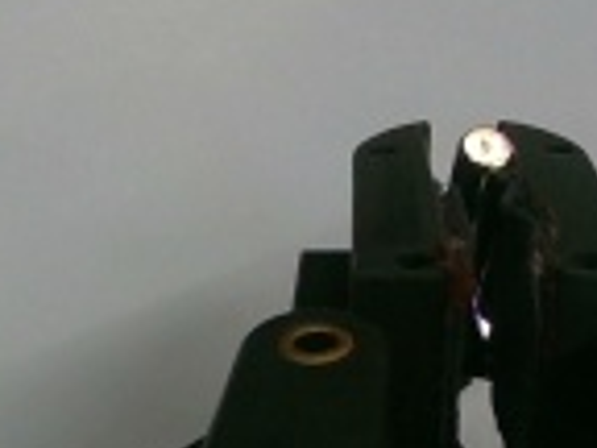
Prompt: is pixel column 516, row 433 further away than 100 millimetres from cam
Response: Nope.

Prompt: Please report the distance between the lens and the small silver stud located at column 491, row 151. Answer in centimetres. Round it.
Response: The camera is 10 centimetres from the small silver stud located at column 491, row 151.

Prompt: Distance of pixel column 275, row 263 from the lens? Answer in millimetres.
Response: Its depth is about 163 millimetres.

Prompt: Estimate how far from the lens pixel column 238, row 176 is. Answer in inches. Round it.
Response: It's about 7 inches away.

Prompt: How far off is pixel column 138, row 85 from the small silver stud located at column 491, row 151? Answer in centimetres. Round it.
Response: I'd say 11 centimetres.

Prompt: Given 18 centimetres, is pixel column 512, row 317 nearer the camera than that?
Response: Yep.

